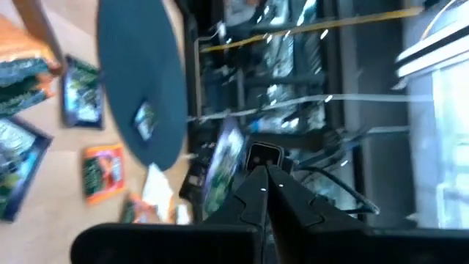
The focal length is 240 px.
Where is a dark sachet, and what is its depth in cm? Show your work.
Pixel: (83, 96)
Edges: (82, 61), (82, 127)
Span in pixels = 127 - 61 = 66 px
Physical span: about 7.6 cm
Distance = focal length * physical span / span in pixels = 240 * 7.6 / 66 = 27.6 cm
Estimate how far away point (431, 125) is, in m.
2.729
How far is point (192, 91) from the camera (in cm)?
70.7
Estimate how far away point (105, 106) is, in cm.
31.0
